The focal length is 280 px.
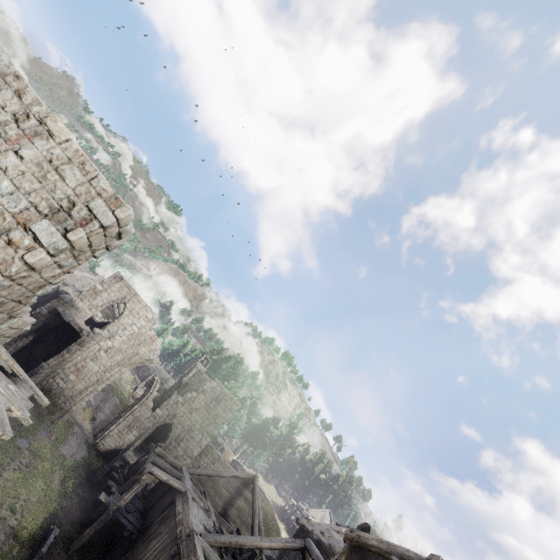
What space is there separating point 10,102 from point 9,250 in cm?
346

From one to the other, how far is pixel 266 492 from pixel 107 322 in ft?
165

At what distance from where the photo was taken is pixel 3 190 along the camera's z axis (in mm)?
5930

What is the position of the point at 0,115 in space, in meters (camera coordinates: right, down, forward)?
(-6.15, -3.63, 6.16)

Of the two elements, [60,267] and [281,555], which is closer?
[60,267]

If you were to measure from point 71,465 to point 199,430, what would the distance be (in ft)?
38.5

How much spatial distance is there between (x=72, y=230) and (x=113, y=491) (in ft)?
60.8

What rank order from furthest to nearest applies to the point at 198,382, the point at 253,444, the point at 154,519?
1. the point at 253,444
2. the point at 198,382
3. the point at 154,519

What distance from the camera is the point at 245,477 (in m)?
21.9

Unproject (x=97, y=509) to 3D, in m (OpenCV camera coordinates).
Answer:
(-10.97, 13.82, 16.84)

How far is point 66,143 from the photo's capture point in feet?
21.9

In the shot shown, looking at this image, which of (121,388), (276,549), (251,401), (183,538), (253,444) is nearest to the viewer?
(183,538)

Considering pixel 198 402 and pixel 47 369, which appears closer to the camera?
pixel 47 369

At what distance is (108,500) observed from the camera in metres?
15.8

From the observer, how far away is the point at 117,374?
26.6 meters

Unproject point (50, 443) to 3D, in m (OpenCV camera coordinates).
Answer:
(-15.29, 10.86, 18.64)

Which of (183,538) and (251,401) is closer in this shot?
(183,538)

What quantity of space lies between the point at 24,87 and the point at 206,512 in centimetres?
2106

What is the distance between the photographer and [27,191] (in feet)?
20.1

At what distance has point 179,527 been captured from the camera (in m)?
13.3

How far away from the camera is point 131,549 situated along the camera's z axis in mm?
14781

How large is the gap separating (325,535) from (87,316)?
28.9 meters

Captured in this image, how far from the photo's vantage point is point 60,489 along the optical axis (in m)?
16.9
